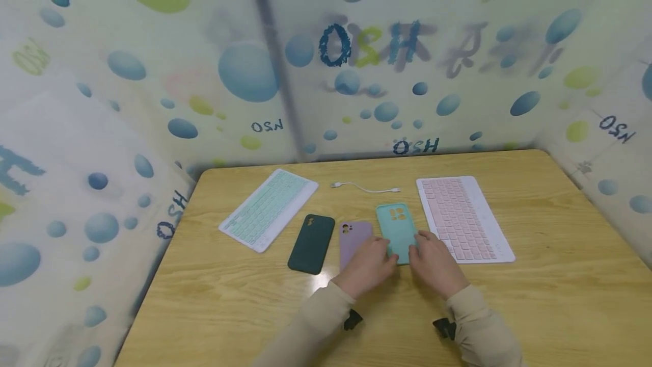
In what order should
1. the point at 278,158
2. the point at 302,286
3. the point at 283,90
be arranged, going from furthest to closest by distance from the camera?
the point at 278,158
the point at 283,90
the point at 302,286

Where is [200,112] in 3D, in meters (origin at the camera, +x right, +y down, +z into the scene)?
(-0.310, -0.185, 0.572)

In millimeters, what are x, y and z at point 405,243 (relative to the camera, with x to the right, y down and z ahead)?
(164, 148, 531)

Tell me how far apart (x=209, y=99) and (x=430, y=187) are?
1.888ft

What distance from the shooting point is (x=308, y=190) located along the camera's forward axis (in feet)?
2.127

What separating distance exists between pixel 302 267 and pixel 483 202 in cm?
45.1

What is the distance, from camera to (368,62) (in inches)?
20.10

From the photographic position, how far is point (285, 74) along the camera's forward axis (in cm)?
51.1

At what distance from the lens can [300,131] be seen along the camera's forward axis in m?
0.648

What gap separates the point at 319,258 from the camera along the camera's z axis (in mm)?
518

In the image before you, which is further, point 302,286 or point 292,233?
point 292,233

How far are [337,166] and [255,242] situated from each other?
320 mm

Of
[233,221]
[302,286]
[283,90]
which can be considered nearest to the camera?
[302,286]

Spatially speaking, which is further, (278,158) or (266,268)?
(278,158)

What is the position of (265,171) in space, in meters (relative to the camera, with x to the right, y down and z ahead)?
(-0.196, -0.039, 0.718)

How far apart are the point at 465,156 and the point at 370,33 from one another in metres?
0.454

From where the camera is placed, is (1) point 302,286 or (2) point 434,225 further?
(2) point 434,225

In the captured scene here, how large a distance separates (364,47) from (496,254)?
540 millimetres

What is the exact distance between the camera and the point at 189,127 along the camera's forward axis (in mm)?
607

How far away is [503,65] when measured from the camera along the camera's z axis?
20.63 inches

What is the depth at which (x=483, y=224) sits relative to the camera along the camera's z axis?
0.539 metres

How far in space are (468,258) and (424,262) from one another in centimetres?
16.4

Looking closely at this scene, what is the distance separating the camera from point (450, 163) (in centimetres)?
67.9
